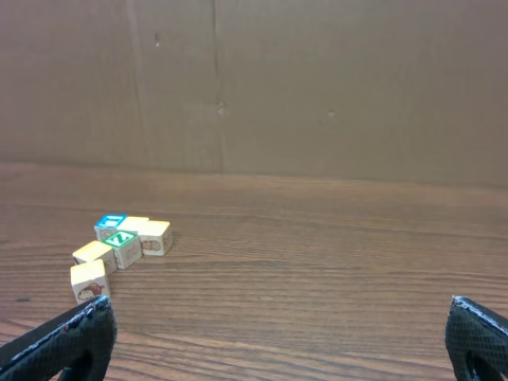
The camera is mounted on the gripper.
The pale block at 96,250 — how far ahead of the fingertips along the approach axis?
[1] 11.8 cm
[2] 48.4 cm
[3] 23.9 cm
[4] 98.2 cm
[3] 23.9 cm

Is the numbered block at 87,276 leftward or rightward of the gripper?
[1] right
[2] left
[2] left

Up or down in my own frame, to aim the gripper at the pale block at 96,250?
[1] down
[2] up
[1] down

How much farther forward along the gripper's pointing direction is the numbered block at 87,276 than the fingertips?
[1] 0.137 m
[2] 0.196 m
[2] 0.196 m

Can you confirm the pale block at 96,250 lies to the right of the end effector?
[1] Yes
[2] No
[2] No

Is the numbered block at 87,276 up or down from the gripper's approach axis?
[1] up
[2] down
[2] down

